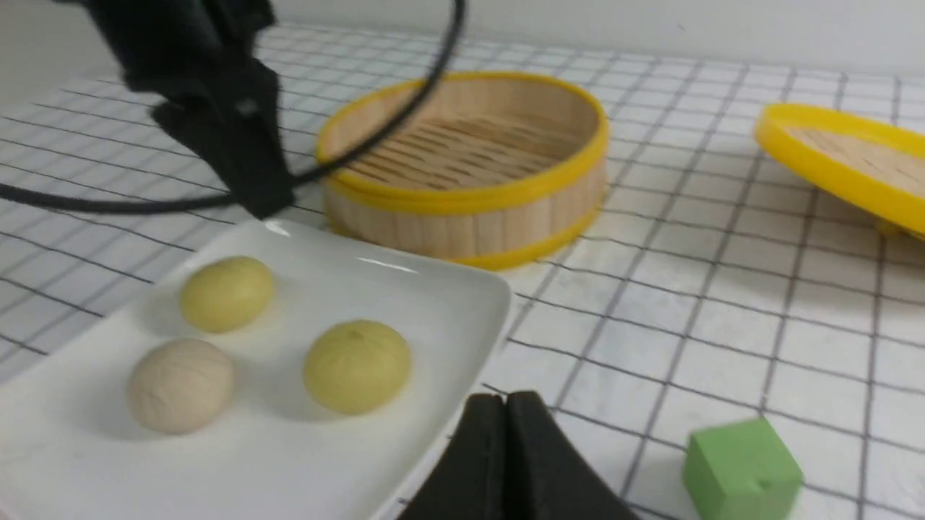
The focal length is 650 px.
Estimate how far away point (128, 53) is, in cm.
26.5
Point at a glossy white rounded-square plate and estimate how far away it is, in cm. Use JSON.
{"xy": [284, 463], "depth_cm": 32.2}
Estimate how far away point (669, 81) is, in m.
0.696
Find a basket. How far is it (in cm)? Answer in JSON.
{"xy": [473, 193], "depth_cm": 40.9}
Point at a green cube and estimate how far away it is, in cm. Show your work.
Pixel: (743, 475)
Endpoints: (683, 469), (800, 469)
Size in pixels = 800 − 683 = 117 px
Actual size ≈ 4.8 cm
Depth = focal length × actual size ÷ size in pixels = 650 × 4.8 ÷ 117 = 26.7 cm
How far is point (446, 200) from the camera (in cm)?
41.0
